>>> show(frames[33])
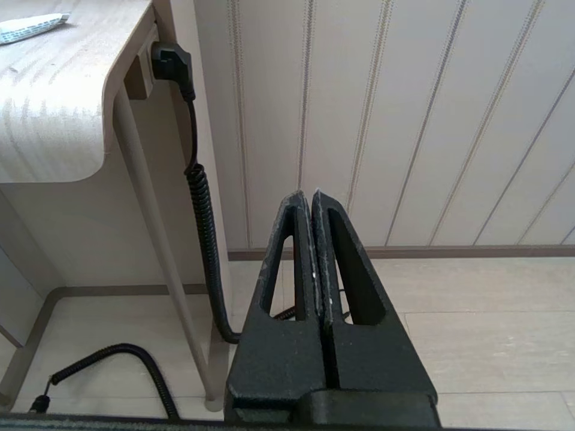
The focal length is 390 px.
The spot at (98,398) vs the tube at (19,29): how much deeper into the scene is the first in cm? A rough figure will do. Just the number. 65
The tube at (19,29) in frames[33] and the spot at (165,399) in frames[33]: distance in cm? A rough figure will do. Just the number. 86
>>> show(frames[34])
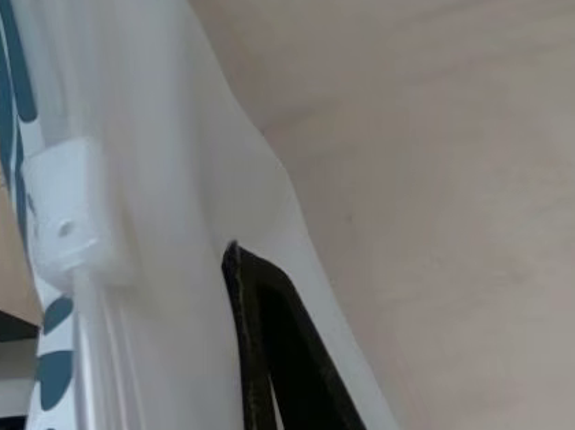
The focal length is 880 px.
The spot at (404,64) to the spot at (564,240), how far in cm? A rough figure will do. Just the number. 6
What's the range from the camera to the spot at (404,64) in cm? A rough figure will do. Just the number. 25
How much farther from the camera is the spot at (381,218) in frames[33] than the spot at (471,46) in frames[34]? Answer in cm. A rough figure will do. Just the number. 77
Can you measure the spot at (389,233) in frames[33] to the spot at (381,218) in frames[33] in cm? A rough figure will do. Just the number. 7
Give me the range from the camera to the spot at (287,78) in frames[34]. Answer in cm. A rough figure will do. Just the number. 26
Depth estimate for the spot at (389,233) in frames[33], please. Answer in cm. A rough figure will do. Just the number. 108
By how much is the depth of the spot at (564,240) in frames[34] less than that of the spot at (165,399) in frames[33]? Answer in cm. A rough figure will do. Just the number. 69
